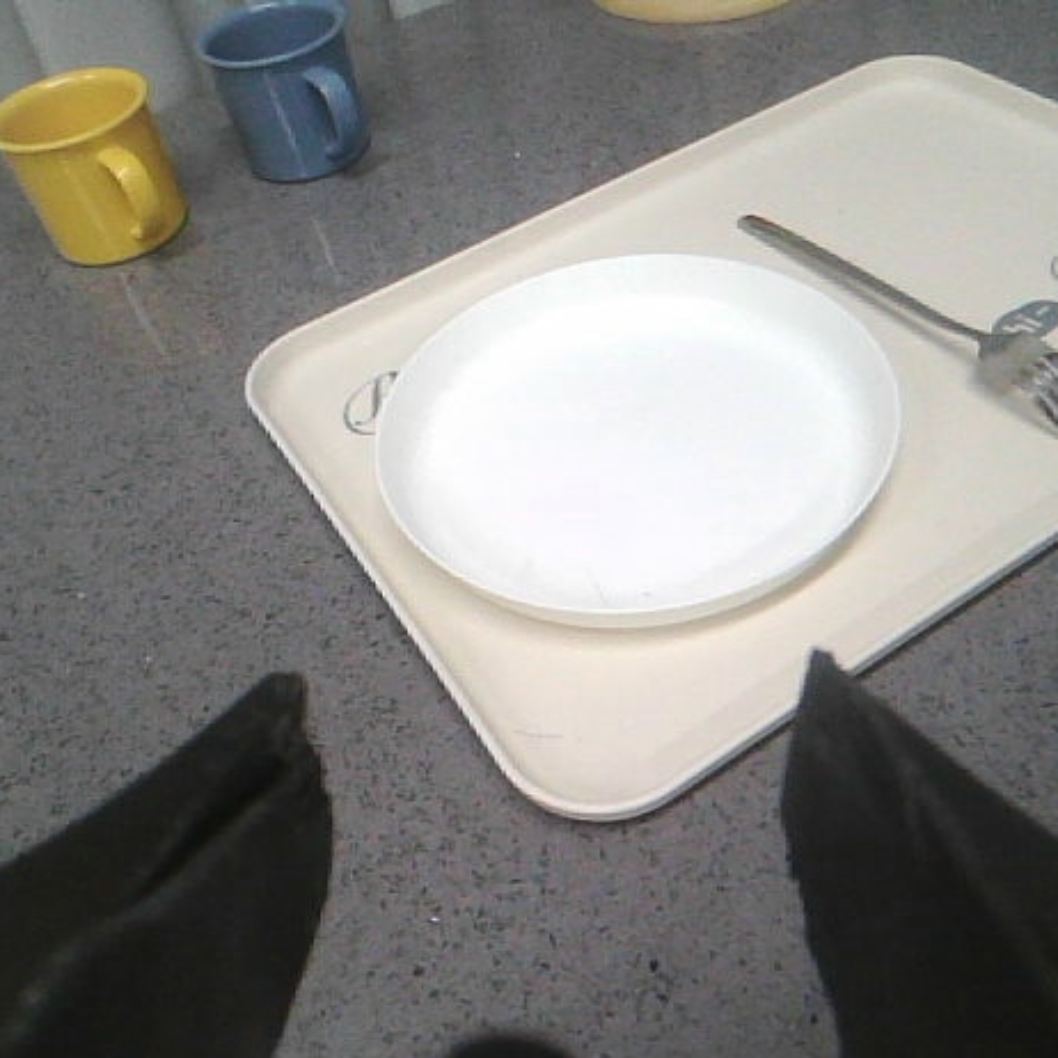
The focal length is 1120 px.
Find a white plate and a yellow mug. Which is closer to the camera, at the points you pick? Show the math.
White plate: at (633, 440), depth ≈ 40.8 cm
Yellow mug: at (76, 136), depth ≈ 54.6 cm
Compare the depths: 40.8 < 54.6
Answer: white plate
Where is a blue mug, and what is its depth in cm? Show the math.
Pixel: (275, 56)
Opposite edges: (223, 102), (354, 79)
Size in pixels = √((354 - 223)² + (102 - 79)²) = 133 px
Real size ≈ 6.7 cm
Depth = focal length · real size / size in pixels = 1120 · 6.7 / 133 = 56.4 cm
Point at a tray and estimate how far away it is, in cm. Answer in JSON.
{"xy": [1029, 216], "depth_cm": 47.0}
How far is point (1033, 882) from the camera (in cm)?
7.6
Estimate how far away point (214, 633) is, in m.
0.38
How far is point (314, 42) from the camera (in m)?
0.53
